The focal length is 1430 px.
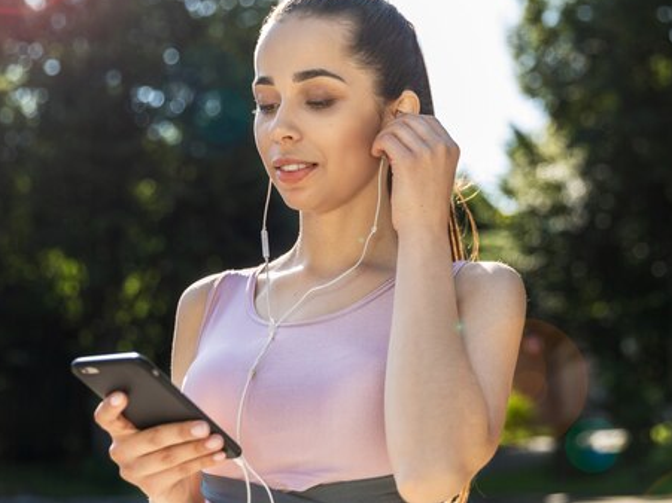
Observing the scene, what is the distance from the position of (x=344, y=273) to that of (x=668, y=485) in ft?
100

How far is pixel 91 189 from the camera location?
3103 cm

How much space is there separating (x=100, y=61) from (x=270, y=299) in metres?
28.6

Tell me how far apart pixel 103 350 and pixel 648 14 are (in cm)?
1497

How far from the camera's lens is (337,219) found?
2.83 m

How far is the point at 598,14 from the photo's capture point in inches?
1309

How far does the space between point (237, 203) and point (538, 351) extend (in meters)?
18.4

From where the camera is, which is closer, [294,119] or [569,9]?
[294,119]

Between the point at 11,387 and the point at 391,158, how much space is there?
114 feet

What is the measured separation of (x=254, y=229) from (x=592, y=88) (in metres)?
9.58

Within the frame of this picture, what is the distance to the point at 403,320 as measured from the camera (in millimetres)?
2446

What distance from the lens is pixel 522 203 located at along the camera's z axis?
38.2 meters

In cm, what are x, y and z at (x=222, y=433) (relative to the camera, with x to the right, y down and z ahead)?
(-19, 30, 235)

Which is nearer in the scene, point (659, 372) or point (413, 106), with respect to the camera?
point (413, 106)

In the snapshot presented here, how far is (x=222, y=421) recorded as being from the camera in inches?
105

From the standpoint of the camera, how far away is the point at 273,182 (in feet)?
8.99

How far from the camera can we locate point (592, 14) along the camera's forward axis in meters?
33.6

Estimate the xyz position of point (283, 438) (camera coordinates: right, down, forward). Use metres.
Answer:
(-0.09, 0.34, 2.57)

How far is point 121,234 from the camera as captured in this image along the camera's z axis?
102 ft

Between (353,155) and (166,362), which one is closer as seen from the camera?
(353,155)

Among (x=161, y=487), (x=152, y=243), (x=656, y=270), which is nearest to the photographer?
(x=161, y=487)

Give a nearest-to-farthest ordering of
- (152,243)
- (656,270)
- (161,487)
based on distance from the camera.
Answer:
(161,487) → (152,243) → (656,270)

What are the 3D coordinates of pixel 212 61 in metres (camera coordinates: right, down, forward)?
(-2.69, -4.14, 31.10)
